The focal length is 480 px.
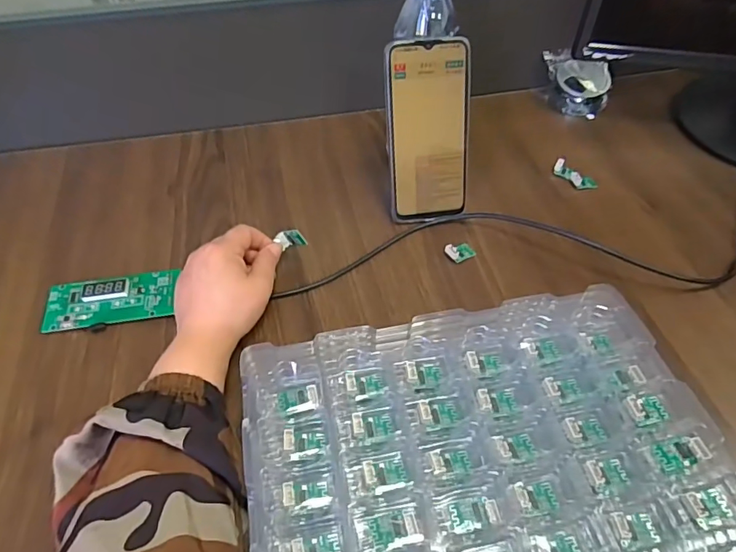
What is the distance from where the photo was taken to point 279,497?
275 millimetres

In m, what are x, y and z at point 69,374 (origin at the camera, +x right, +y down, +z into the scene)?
(-0.231, 0.076, 0.372)

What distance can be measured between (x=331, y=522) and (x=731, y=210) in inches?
19.38

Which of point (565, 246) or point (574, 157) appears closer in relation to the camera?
point (565, 246)

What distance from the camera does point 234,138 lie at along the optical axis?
22.22 inches

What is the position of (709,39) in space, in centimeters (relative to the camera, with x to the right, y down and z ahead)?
(59.3, -41.1, 83.6)

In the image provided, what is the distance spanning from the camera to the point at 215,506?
0.28 meters

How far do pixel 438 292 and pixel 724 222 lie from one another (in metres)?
0.30

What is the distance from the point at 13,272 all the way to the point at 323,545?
0.37 m

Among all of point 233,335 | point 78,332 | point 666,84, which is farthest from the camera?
point 666,84

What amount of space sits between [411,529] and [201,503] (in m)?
0.12

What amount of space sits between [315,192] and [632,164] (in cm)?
36.1

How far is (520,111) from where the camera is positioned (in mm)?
605

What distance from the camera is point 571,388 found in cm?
33.3

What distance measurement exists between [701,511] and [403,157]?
0.34m

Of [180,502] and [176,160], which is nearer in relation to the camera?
[180,502]

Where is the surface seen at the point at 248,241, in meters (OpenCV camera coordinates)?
(-0.100, -0.029, 0.400)

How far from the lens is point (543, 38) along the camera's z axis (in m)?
0.59

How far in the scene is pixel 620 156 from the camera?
559 mm

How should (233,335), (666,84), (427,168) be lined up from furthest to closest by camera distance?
(666,84), (427,168), (233,335)

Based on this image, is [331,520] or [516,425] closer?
[331,520]

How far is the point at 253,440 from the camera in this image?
0.29 m

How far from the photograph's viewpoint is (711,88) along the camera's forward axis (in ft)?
2.02
